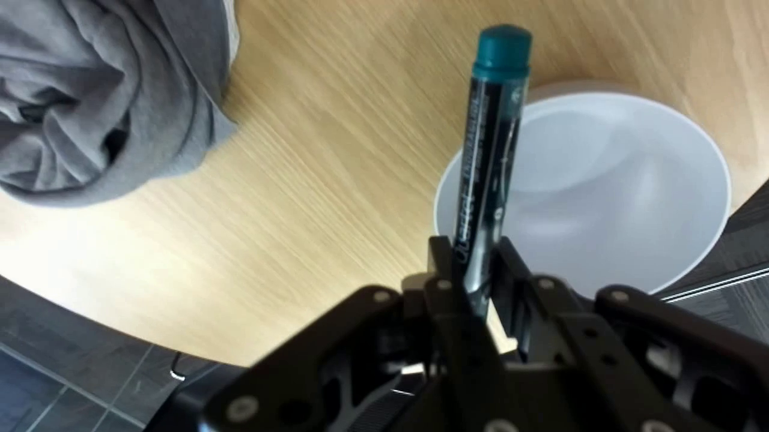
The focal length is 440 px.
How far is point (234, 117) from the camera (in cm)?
34.6
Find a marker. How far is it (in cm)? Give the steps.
Pixel: (493, 138)
Edges: (461, 166), (511, 174)
Span in pixels = √((511 − 461)² + (174 − 166)²) = 51 px
Physical span ≈ 1.5 cm
Depth = focal length × physical span ÷ span in pixels = 440 × 1.5 ÷ 51 = 12.9 cm
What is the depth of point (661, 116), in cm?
25.9
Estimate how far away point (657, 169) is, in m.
0.294
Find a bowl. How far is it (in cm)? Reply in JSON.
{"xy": [607, 204], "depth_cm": 32.9}
